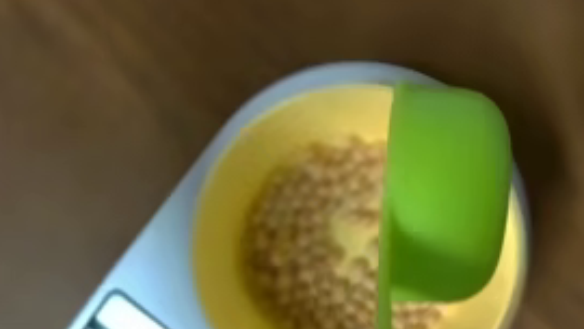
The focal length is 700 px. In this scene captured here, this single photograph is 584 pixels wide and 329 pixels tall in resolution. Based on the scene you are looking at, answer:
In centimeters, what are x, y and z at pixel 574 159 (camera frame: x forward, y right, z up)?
(33.0, 13.7, 0.3)

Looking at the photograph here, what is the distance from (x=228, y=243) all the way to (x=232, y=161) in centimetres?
3.5

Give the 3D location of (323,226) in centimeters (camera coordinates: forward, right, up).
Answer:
(29.0, 1.4, -2.6)

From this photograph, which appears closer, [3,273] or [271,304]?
[271,304]

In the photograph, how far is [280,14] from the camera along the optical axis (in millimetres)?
357

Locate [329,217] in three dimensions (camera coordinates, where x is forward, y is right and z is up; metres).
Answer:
(0.290, 0.016, -0.022)

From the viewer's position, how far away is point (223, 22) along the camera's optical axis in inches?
14.14

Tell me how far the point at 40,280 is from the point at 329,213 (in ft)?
0.50

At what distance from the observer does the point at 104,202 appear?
352mm

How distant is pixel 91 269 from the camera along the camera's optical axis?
34.7cm

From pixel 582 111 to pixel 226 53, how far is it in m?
0.18

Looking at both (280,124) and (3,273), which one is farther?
(3,273)

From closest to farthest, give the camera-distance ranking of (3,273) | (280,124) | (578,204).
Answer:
1. (280,124)
2. (578,204)
3. (3,273)

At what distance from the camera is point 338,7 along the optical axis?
0.35m

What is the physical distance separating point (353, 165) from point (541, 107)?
0.359 feet

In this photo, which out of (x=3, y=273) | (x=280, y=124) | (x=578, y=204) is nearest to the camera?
(x=280, y=124)

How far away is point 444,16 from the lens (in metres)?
0.35

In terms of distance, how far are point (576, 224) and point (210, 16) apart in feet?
0.67

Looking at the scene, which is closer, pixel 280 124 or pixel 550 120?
pixel 280 124

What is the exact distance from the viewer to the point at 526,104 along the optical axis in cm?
33.7

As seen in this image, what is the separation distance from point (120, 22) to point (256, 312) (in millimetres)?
168

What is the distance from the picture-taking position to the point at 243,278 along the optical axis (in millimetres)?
283

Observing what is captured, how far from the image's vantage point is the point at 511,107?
337 mm
